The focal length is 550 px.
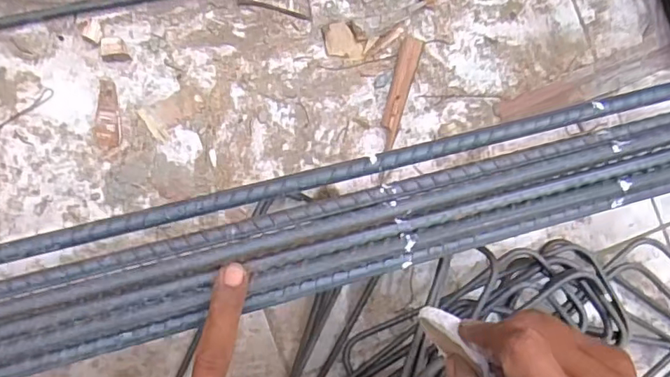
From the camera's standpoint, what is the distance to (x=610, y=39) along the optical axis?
1.860ft

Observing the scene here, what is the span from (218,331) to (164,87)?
11.89 inches

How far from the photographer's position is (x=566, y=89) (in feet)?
1.817

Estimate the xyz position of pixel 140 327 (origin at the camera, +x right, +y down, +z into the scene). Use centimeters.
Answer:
(-11.0, 7.8, 31.0)

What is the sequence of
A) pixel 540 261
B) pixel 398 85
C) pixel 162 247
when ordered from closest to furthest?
pixel 162 247
pixel 540 261
pixel 398 85

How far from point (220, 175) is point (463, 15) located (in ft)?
0.949

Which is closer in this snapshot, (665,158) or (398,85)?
(665,158)

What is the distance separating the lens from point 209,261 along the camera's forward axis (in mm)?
308

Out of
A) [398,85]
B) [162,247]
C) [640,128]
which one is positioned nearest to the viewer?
[162,247]

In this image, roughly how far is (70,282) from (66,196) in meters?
0.230

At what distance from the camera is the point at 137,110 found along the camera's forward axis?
51.4 cm

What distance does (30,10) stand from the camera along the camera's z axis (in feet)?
1.684

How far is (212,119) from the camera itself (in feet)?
1.711

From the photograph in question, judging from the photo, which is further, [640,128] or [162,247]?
[640,128]

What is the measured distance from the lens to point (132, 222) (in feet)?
1.017

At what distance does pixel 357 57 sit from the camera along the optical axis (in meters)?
0.536

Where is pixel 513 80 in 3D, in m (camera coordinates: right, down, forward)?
(0.179, -0.109, 0.554)

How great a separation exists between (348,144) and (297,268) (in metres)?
0.235

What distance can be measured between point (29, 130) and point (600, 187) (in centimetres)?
47.8

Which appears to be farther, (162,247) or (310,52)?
(310,52)

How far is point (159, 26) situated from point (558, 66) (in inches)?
15.60

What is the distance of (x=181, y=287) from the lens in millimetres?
312

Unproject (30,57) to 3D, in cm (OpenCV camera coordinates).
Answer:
(-28.2, -12.1, 51.0)
